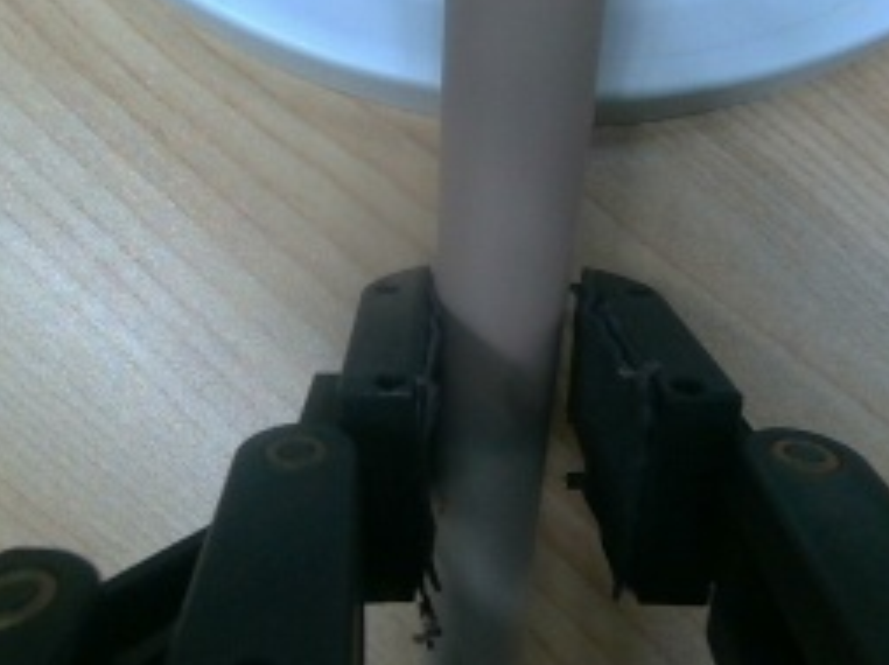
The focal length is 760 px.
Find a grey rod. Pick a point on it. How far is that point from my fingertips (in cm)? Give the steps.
Where the fingertips would meet: pixel (489, 344), depth ≈ 11.2 cm
Grey rod: pixel (512, 232), depth ≈ 7.7 cm
Forward = object depth - fingertip depth = 7.7 - 11.2 = -3.5 cm
Right of the fingertips ≈ 0.0 cm
Down from the fingertips ≈ -1.3 cm
Total distance = √(forward² + right² + down²) = √((-3.5)² + 0.0² + (-1.3)²) = 3.7 cm
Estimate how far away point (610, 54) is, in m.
0.105
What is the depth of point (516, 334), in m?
0.081
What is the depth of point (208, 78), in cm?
11.8
